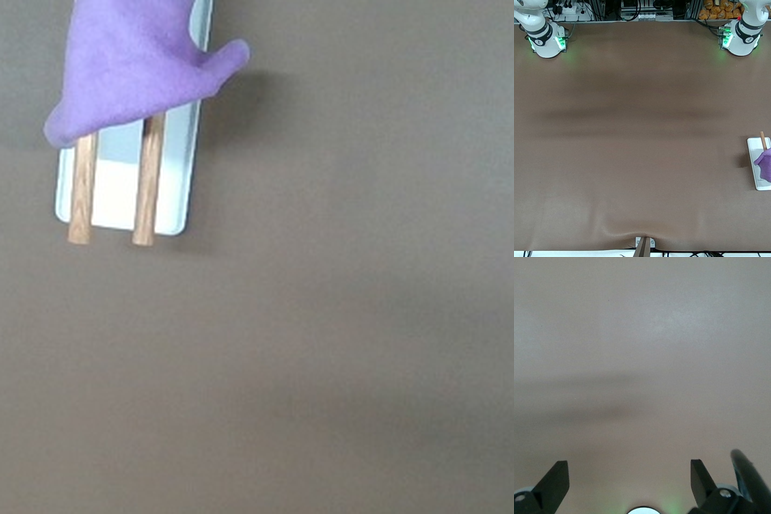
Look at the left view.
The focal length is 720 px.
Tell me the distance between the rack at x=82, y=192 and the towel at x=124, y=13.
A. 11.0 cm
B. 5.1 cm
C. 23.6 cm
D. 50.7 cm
A. 11.0 cm
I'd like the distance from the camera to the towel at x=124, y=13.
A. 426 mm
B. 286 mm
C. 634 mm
A. 426 mm
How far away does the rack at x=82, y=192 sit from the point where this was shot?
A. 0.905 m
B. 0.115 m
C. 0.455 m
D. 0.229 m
C. 0.455 m
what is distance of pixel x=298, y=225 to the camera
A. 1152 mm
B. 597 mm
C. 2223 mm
B. 597 mm
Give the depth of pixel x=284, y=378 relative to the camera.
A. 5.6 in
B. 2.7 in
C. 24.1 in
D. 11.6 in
C. 24.1 in
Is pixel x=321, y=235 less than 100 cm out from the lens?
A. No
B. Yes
B. Yes
